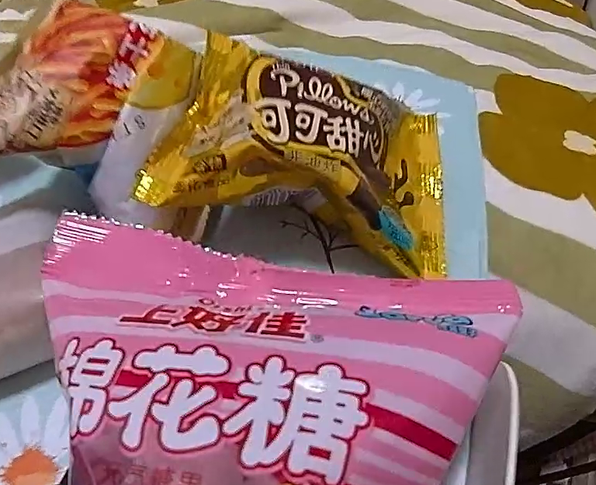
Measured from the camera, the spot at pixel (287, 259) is 18 centimetres away.
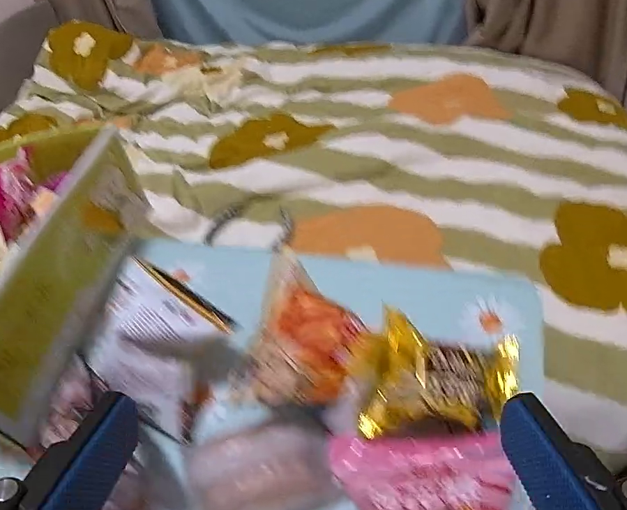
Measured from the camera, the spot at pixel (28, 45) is 118 centimetres away.
